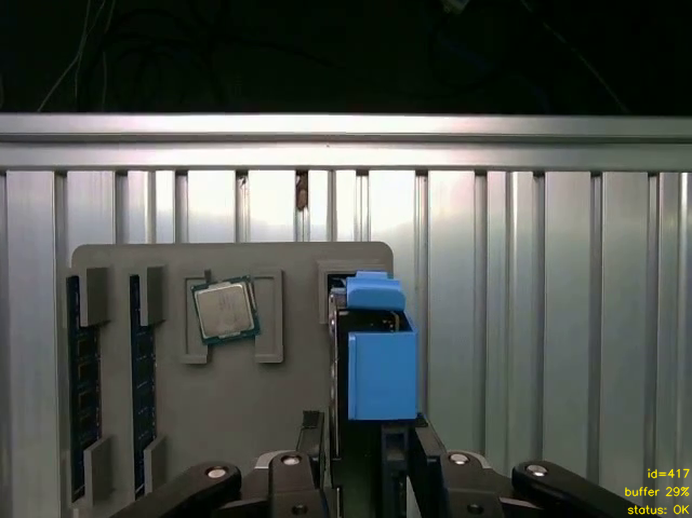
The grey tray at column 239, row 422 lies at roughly 10.9 in from the camera.
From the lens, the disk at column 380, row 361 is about 4.5 in away.
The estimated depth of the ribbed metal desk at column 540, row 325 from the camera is 11.4 in.
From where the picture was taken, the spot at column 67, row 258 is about 11.0 in away.
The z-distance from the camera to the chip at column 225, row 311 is 10.4 in.
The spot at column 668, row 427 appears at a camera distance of 11.5 in.
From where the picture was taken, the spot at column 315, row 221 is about 11.2 in away.
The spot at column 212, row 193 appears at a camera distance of 11.2 in.
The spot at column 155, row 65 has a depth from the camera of 41.2 in.
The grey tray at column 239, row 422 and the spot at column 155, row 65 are 41.4 in apart.
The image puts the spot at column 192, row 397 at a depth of 10.9 in.
